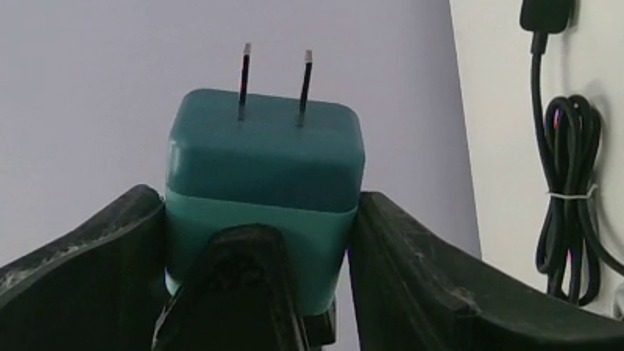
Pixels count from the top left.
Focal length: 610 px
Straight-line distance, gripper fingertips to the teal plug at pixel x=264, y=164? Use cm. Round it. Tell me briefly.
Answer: My estimate: 3 centimetres.
